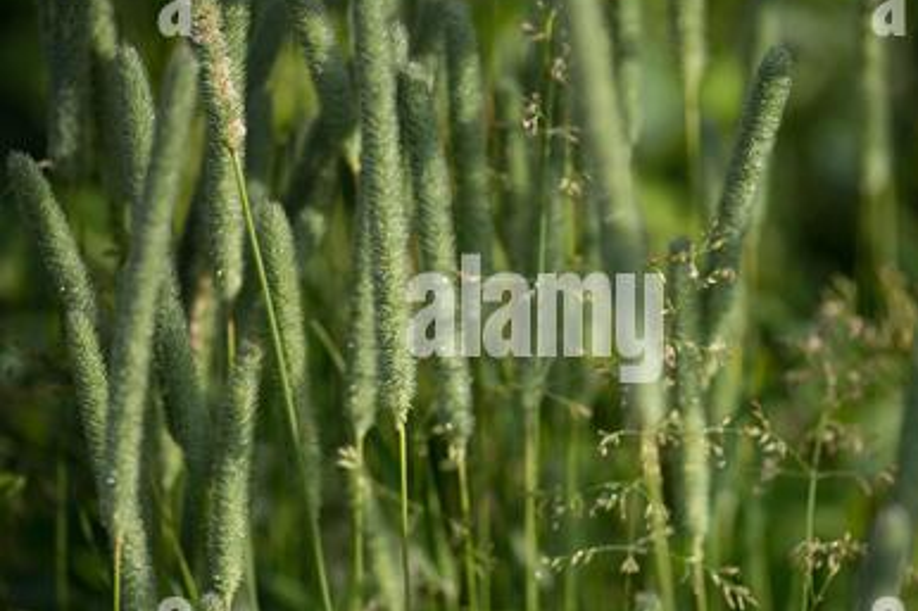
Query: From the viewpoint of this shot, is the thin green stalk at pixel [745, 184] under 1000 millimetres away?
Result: yep
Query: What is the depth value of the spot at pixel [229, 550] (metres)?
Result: The depth is 0.684 metres.
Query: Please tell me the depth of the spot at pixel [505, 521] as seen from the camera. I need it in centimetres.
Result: Around 82.0 centimetres.
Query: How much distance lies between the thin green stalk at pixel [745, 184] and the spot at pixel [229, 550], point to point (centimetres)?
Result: 15.0 centimetres
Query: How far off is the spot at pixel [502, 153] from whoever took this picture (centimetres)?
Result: Depth: 79.2 centimetres.
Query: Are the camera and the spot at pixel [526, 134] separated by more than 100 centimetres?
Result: nope
